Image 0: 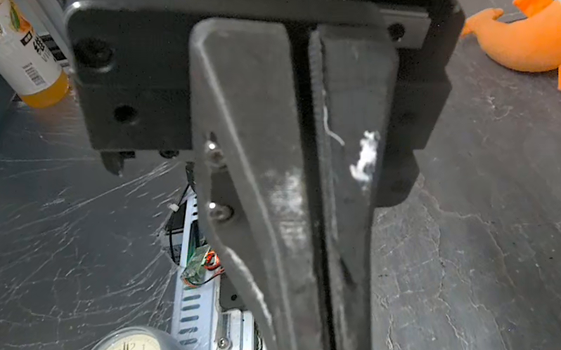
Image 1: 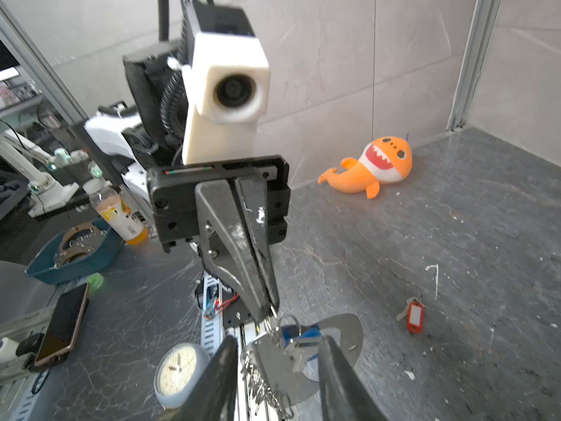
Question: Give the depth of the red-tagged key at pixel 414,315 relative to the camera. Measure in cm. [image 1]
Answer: 39.1 centimeters

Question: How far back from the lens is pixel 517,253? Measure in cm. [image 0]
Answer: 41.5 centimeters

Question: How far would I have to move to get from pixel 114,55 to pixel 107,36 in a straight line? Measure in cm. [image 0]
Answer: 0.5 centimeters

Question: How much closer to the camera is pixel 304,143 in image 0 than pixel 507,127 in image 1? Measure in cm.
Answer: 54.8 centimeters

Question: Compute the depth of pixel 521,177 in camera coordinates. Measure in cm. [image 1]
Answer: 54.0 centimeters

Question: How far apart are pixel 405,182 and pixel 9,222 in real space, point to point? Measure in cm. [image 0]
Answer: 56.1 centimeters

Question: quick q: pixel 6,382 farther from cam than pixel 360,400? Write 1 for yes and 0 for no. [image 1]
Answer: 1

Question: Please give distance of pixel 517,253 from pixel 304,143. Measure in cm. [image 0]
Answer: 39.2 centimeters

